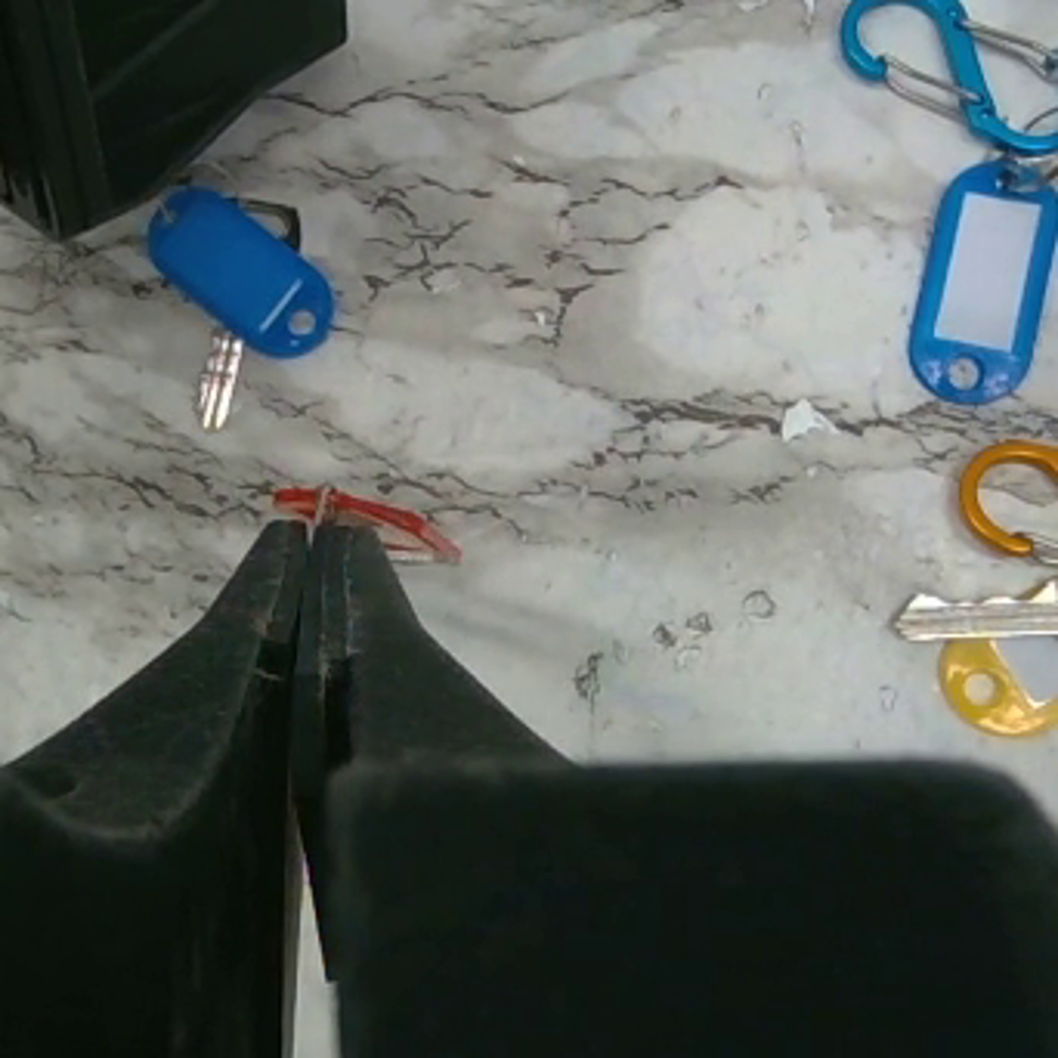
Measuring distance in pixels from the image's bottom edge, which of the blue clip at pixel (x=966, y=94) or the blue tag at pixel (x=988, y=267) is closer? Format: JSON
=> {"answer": "the blue tag"}
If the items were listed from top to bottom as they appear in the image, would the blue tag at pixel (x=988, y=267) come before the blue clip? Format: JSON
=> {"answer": "no"}
